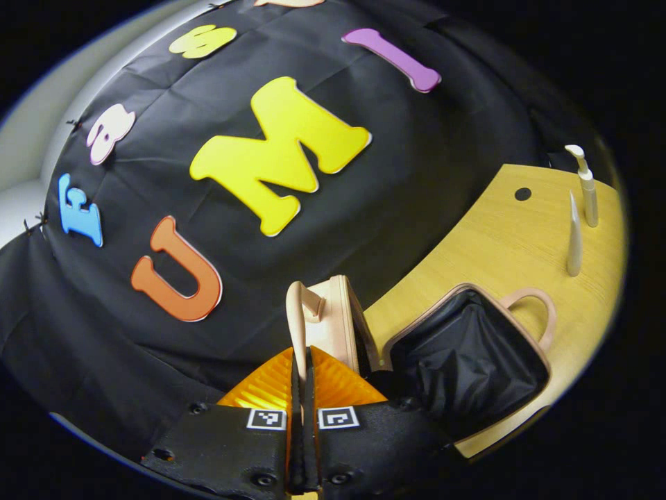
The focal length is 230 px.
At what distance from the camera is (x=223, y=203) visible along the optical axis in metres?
0.438

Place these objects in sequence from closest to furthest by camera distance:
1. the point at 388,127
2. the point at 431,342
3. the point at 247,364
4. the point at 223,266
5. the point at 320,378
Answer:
1. the point at 320,378
2. the point at 431,342
3. the point at 388,127
4. the point at 223,266
5. the point at 247,364

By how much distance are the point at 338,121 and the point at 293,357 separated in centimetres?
48.4

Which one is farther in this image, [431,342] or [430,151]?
[430,151]

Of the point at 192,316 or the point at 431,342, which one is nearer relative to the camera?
the point at 431,342

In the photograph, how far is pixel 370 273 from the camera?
1.773 feet

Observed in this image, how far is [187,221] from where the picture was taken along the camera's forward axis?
17.32 inches

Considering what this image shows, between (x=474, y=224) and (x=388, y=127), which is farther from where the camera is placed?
(x=474, y=224)

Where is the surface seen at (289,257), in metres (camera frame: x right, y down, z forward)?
(-0.099, 0.019, 0.498)

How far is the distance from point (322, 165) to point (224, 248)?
31.3cm

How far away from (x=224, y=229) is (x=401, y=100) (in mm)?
554

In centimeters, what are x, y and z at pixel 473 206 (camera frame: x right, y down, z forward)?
(40.8, -13.9, 52.7)

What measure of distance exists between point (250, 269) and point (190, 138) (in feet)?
1.306

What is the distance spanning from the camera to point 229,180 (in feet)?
1.380

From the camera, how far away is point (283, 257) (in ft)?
1.631

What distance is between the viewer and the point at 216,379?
0.555 m

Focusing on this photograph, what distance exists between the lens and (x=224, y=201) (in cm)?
43.7

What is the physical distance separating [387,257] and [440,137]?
376mm

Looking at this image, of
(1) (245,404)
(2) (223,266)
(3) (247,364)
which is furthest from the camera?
(3) (247,364)

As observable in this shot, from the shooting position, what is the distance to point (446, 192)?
0.487m

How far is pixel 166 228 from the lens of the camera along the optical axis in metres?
0.437

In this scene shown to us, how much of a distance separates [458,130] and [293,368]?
64.9cm

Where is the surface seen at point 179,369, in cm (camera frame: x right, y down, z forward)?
(-48.8, 45.5, 48.7)
